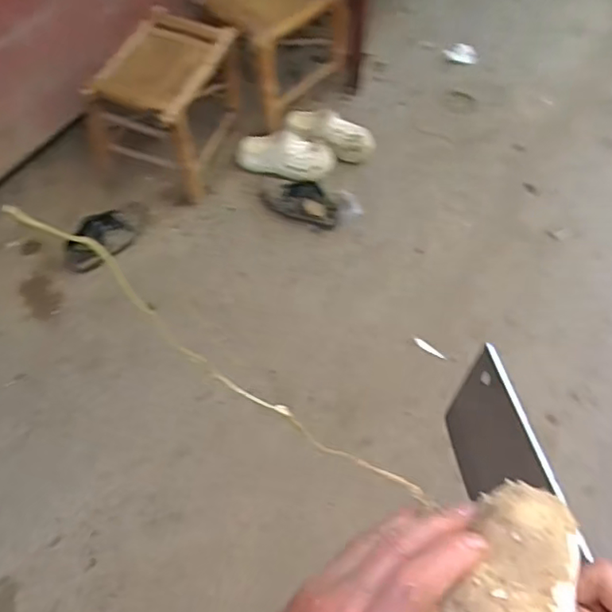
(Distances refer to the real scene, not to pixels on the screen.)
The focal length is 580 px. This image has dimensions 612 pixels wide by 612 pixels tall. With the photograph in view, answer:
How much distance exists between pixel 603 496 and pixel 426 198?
2.794 feet

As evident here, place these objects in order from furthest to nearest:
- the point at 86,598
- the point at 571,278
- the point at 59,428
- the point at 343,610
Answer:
the point at 571,278, the point at 59,428, the point at 86,598, the point at 343,610

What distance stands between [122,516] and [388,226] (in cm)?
96.6

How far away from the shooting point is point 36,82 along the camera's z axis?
152.4cm

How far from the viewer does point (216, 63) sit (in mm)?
1451

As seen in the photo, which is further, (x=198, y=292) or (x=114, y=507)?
(x=198, y=292)

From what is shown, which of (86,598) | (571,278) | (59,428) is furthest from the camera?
(571,278)

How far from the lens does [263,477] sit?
122.6cm

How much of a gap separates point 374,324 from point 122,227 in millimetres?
685

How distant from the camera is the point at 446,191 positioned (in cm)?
161.7

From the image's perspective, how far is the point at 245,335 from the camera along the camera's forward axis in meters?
1.416

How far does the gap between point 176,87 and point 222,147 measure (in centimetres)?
27.8

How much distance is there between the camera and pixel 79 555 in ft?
3.788

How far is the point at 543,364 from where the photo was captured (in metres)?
1.327

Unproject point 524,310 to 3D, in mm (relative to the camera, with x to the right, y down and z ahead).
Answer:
(536, 11, 1430)

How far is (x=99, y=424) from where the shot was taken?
1294 millimetres

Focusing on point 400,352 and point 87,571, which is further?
point 400,352

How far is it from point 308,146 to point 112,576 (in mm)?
1133

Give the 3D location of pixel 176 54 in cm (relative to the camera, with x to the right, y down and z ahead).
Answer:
(-31.9, -61.7, 143.1)

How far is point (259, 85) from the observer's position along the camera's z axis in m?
1.561

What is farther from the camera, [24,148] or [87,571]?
[24,148]

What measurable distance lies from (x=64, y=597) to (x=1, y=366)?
53.6 centimetres

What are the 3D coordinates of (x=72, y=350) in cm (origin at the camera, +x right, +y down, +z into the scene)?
(-55.6, 10.7, 139.3)
